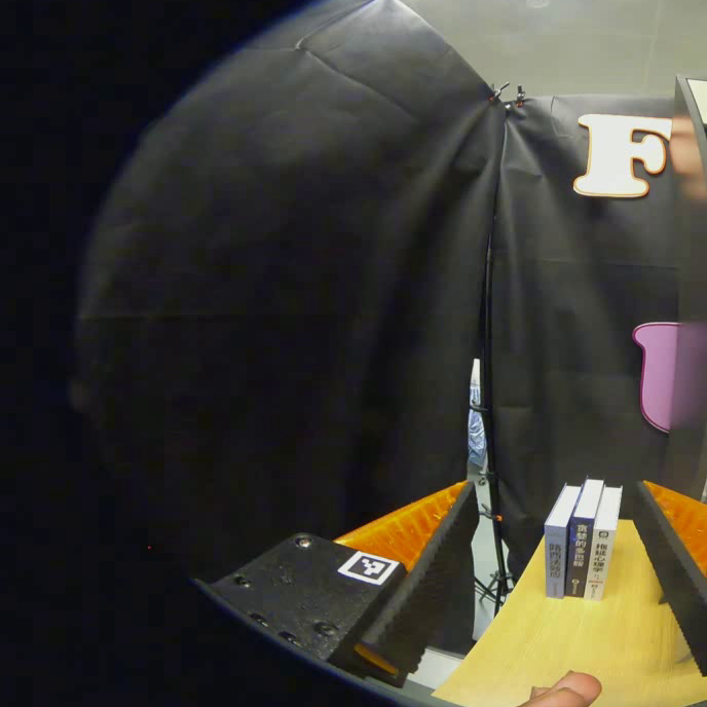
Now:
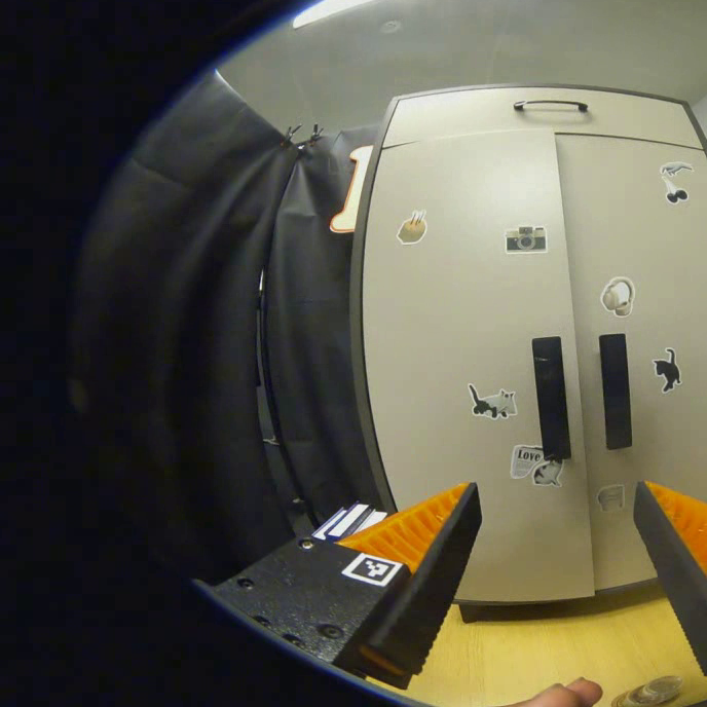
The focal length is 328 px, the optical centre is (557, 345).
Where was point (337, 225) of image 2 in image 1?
[583, 187]
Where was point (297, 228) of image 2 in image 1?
[523, 185]
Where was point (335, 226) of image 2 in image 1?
[580, 188]
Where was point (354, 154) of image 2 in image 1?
[582, 120]
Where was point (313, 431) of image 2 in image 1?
[532, 396]
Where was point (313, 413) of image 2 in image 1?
[536, 378]
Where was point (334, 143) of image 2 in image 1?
[551, 106]
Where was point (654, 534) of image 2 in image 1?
on the gripper
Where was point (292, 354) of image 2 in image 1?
[522, 314]
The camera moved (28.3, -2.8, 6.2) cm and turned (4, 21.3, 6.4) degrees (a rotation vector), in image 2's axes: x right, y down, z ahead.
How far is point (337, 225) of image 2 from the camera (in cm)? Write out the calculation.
Same point in image 1: (583, 187)
Lens distortion: too large to triangulate
Estimated depth ≈ 61.0 cm
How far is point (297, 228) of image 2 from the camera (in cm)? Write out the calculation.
Same point in image 1: (523, 185)
Lens distortion: too large to triangulate
Estimated depth ≈ 58.6 cm
